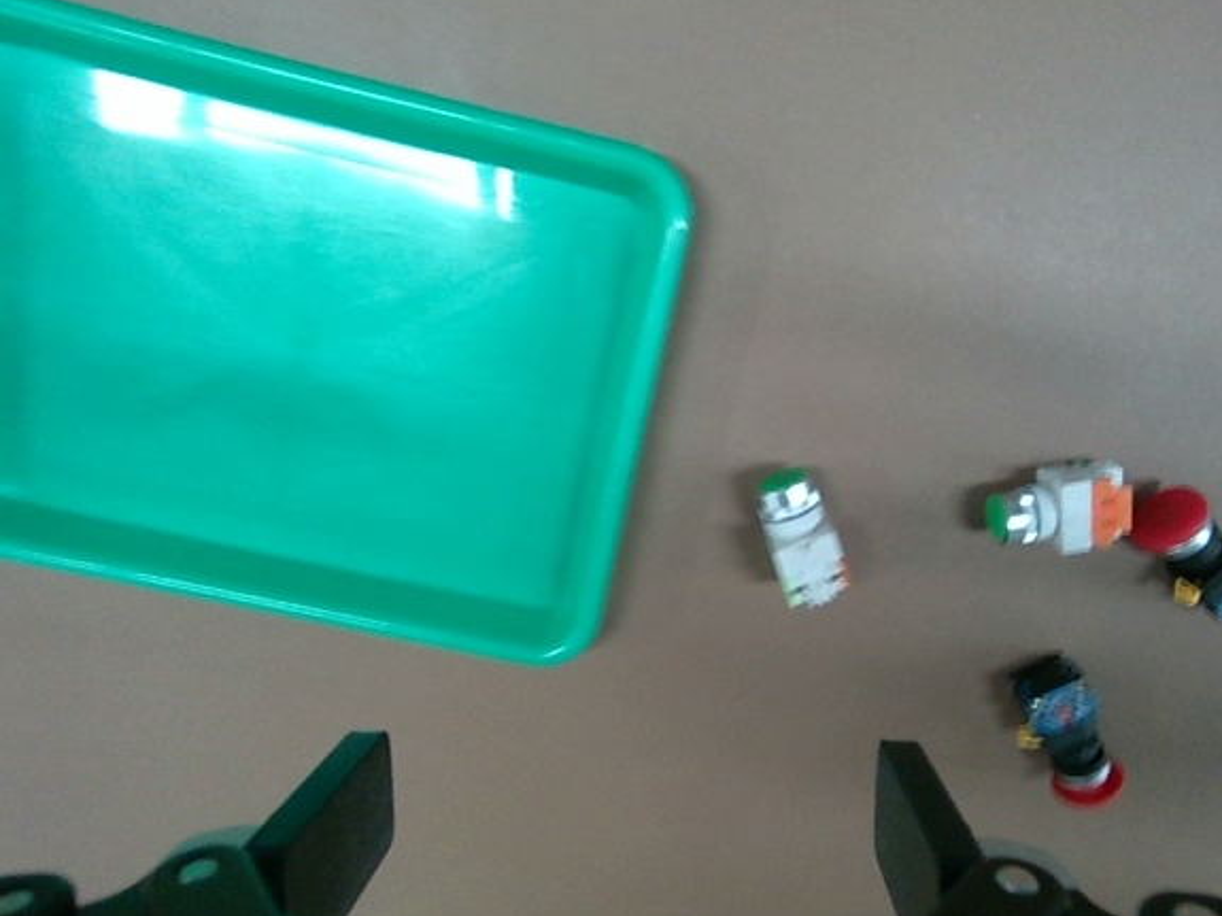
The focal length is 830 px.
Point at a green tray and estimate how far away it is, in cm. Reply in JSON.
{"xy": [321, 360], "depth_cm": 39.1}
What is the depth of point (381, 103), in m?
0.338
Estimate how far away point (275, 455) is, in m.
0.405
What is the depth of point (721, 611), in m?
0.441
